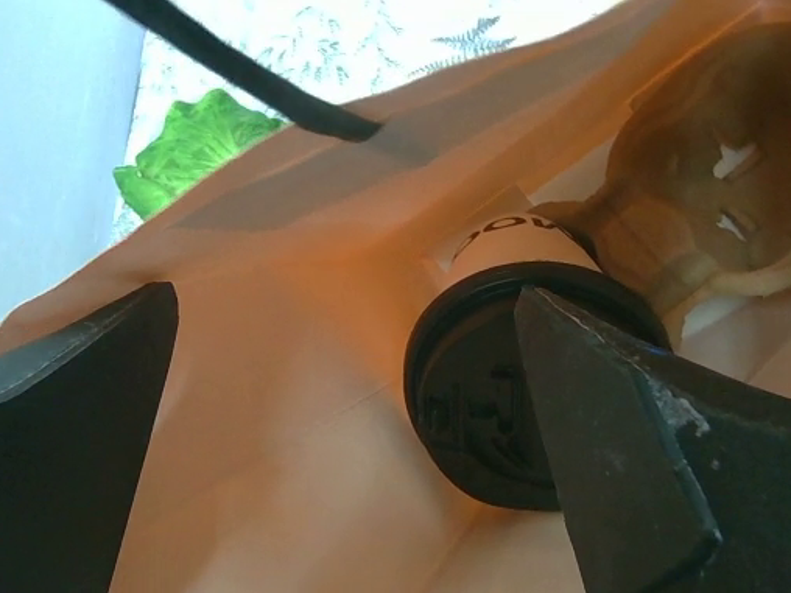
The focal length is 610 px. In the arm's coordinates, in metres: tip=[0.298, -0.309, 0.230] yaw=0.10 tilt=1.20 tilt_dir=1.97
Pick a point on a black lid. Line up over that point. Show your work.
Black lid: at (469, 407)
Going straight down, the gripper lands at: (449, 314)
Gap right in the image ≈ -0.002 m
Gap up in the image ≈ -0.029 m
Image right, in the arm's axes = (cos(yaw), sin(yaw)) = (cos(0.10), sin(0.10)) = (0.995, 0.100)
Image up, in the arm's axes = (-sin(yaw), cos(yaw)) = (-0.100, 0.995)
Move = gap right * image right + gap up * image up = -0.002 * (0.995, 0.100) + (-0.029) * (-0.100, 0.995) = (0.001, -0.029) m
Target = tip + move = (0.298, -0.309) + (0.001, -0.029) = (0.299, -0.338) m
Distance to move = sqrt(0.001^2 + (-0.029)^2) = 0.029 m
Lined up before the move (within 0.02 m)? 0.029 >= 0.02, so no
